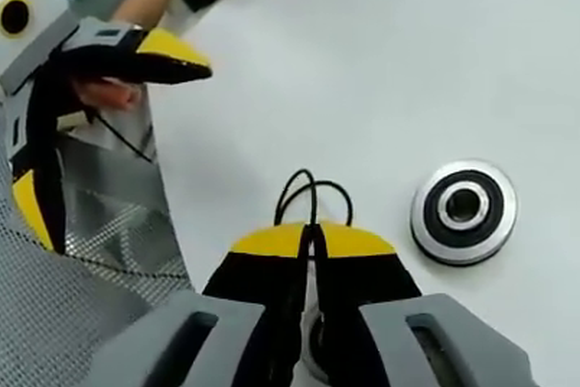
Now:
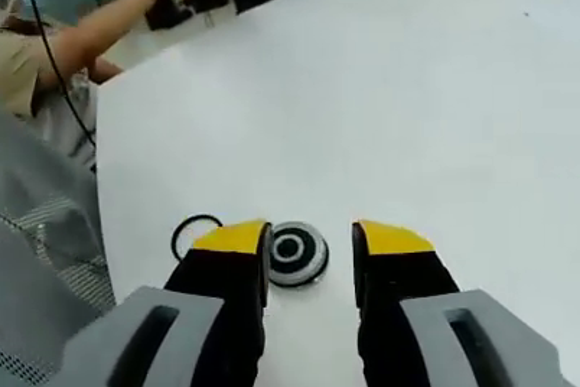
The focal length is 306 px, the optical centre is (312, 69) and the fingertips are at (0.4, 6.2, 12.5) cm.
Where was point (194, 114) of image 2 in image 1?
[258, 64]
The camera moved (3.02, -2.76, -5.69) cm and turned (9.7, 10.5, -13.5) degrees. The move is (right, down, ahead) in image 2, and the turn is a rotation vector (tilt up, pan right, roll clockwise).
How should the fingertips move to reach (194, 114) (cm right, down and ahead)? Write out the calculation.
Match in image 1: (258, 64)
Lens distortion: too large to triangulate
Depth by eye ≈ 33.3 cm
Right of the camera ≈ -13.7 cm
Down from the camera ≈ 5.2 cm
From the fingertips = (right, down, depth) - fingertips = (-13.7, 5.2, 33.3) - (0.4, 6.2, 12.5) = (-14.1, -1.0, 20.8) cm
Between the fingers? no
